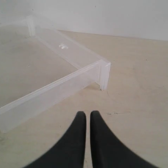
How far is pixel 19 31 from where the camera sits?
53.7 cm

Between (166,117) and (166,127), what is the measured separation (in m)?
0.026

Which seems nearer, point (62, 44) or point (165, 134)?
point (165, 134)

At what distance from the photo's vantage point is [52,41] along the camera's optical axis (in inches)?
20.88

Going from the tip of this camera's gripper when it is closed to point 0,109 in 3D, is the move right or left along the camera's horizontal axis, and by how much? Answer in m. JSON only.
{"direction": "left", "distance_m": 0.127}

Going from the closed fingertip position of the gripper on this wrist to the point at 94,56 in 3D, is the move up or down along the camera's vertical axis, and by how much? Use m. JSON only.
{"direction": "up", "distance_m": 0.092}

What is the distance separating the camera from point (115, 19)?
0.607m

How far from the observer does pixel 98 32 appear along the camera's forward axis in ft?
2.118

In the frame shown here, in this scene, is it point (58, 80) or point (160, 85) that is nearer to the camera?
point (58, 80)

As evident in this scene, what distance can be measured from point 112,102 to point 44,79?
6.67 inches

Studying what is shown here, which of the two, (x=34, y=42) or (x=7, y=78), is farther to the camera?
(x=34, y=42)

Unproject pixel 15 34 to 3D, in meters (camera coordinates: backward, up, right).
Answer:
(-0.534, 0.152, -0.209)

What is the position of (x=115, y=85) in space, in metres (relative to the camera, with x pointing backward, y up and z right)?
(-0.415, -0.004, 0.078)

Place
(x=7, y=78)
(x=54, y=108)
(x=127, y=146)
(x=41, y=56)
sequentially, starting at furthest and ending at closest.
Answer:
1. (x=41, y=56)
2. (x=7, y=78)
3. (x=54, y=108)
4. (x=127, y=146)

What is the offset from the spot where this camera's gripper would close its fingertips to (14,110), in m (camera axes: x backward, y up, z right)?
(-0.161, -0.016, -0.114)

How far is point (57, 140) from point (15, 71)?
22.4 centimetres

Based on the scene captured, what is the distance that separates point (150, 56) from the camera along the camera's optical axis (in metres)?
0.537

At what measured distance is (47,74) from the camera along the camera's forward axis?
0.431 metres

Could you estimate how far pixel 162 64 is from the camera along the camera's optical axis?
50.6 cm

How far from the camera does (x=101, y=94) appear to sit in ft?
1.274

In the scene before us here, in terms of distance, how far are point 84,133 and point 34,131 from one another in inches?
9.41

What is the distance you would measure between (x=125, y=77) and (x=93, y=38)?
0.777 ft

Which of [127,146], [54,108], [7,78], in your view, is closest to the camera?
[127,146]

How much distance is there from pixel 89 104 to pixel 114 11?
384 millimetres

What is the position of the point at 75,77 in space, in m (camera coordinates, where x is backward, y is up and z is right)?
(-0.347, 0.012, -0.018)

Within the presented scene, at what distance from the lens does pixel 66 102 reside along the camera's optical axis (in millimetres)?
364

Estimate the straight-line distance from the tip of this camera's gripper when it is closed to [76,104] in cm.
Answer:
24.1
